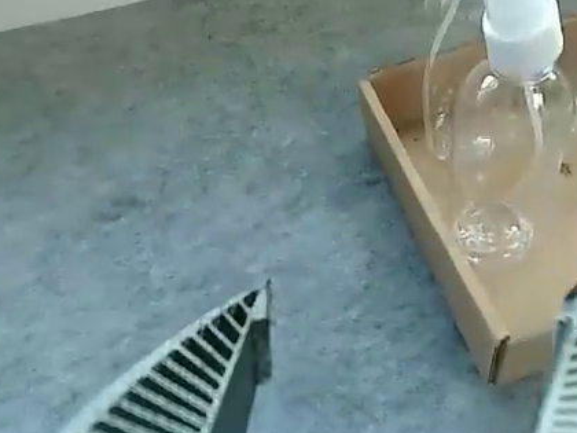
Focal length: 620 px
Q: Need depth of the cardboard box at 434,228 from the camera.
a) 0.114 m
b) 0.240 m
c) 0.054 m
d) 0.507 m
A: b)
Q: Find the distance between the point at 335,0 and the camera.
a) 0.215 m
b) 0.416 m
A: b)
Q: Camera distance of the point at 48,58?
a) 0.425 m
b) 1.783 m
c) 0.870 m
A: a)
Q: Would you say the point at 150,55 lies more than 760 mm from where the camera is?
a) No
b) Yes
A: a)
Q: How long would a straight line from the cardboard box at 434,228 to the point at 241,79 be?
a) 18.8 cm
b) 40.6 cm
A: a)
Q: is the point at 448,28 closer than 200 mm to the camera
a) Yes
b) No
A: b)
